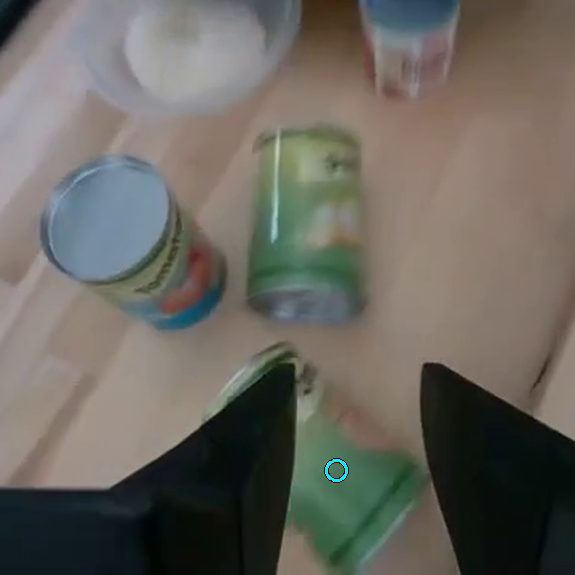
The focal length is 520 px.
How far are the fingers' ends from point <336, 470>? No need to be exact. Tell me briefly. From the end effector fingertips to point <336, 470> it is 135 millimeters.
